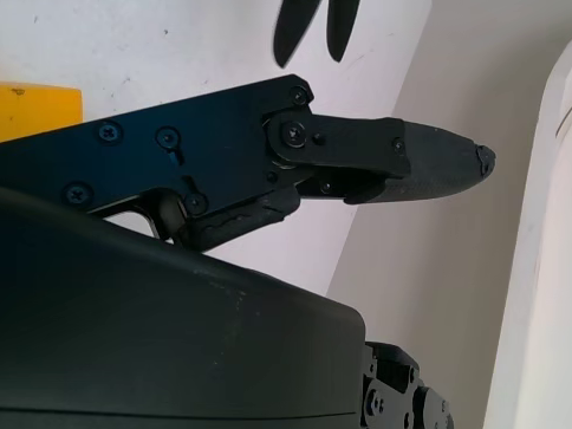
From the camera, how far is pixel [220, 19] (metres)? Approximately 0.374 metres.
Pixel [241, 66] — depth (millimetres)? Estimated at 412 millimetres.
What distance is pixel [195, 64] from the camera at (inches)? 14.2 inches from the camera.
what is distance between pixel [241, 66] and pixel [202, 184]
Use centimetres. Roughly 35.2 centimetres.
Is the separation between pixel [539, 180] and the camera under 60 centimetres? No.
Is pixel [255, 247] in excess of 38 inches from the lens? No.
